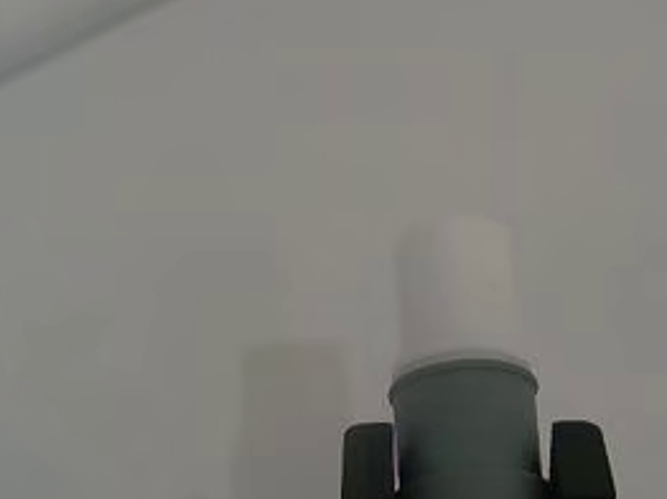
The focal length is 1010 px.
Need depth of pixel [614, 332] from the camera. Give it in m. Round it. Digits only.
0.19
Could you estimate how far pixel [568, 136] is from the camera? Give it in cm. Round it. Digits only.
22
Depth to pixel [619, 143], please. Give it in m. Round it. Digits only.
0.22
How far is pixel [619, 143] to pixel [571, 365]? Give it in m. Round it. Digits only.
0.06
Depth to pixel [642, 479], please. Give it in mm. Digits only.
175
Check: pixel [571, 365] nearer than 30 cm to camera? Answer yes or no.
yes
